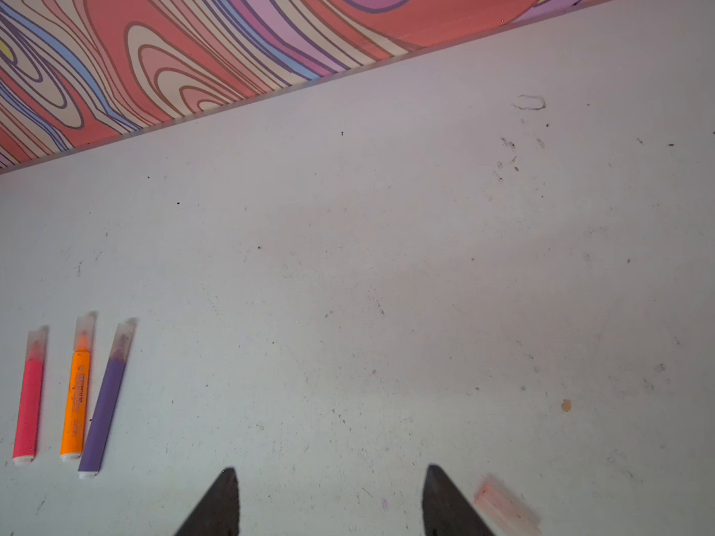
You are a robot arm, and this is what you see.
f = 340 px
Prompt: To move the orange pen at (75, 423) to the centre of the picture, should it be slid right or left?
Options: right | left
Response: right

Prompt: Which side of the gripper, from the camera's view, would an incorrect description put the orange pen at (75, 423) on, left or right?
Options: right | left
Response: right

